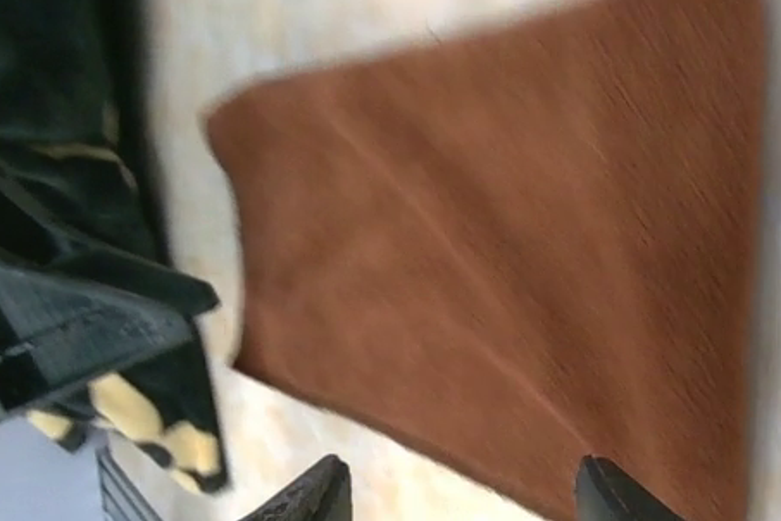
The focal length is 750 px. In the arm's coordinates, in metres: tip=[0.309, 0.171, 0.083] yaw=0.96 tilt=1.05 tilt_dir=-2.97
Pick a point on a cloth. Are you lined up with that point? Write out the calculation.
Cloth: pixel (495, 182)
Spot straight below the gripper: (681, 412)
Gap right in the image: about -0.073 m
Gap up in the image: about 0.060 m
Image right, in the arm's axes = (cos(yaw), sin(yaw)) = (cos(0.96), sin(0.96)) = (0.574, 0.819)
Image up, in the arm's axes = (-sin(yaw), cos(yaw)) = (-0.819, 0.574)
Move = gap right * image right + gap up * image up = -0.073 * (0.574, 0.819) + 0.060 * (-0.819, 0.574) = (-0.091, -0.025) m
New position = tip + move = (0.309, 0.171) + (-0.091, -0.025) = (0.218, 0.146) m
Distance to move = sqrt((-0.091)^2 + (-0.025)^2) = 0.094 m
Lined up (within 0.02 m)? 0.094 >= 0.02, so no
